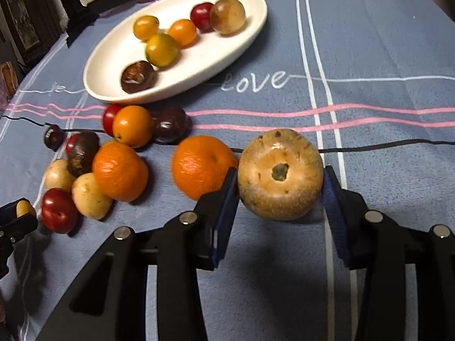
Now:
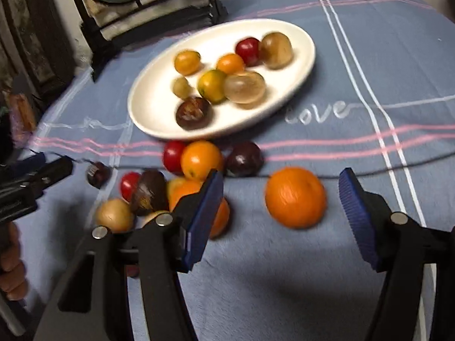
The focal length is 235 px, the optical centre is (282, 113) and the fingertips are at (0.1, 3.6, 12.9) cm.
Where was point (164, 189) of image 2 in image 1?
[95, 150]
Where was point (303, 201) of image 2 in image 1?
[202, 173]
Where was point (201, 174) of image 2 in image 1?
[127, 137]
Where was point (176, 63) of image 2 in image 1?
[135, 28]
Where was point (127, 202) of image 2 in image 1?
[67, 162]
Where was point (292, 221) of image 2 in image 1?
[191, 194]
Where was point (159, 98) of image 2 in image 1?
[115, 63]
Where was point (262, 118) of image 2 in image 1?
[195, 83]
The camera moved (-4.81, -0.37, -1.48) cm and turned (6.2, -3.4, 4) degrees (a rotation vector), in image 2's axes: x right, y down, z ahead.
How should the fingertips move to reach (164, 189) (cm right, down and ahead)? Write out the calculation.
Same point in image 1: (95, 150)
Lens distortion: too large to triangulate
Depth ≈ 16.7 cm
Right of the camera ≈ -9.6 cm
Down from the camera ≈ 6.2 cm
Offset = (right, down, depth) − fingertips = (-9.6, 6.2, 16.7) − (0.1, 3.6, 12.9) = (-9.7, 2.6, 3.8) cm
If I closed now, would that point be between the fingertips? no
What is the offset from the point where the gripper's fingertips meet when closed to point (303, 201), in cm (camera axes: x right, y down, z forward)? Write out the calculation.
Same point in image 1: (202, 173)
Lens distortion: small
Corrected for the turn = (202, 173) rotated by (-6.2, 3.4, -4) degrees = (220, 205)
Disparity in x = 220 − 303 = -83 px
Pixels from centre = 220 − 282 = -62 px
Depth = (focal length × move right − pixels from centre × move ahead) / disparity = (235 × (-4.81) − (-62) × (-1.48)) / (-83) = (-1130.35 − 91.76) / (-83) = -1222.11 / (-83) = 14.7 cm
Right of the camera ≈ 1.4 cm
Down from the camera ≈ 5.8 cm
Offset = (right, down, depth) − fingertips = (1.4, 5.8, 14.7) − (0.1, 3.6, 12.9) = (1.3, 2.2, 1.8) cm
If I closed now, would that point be between the fingertips? no
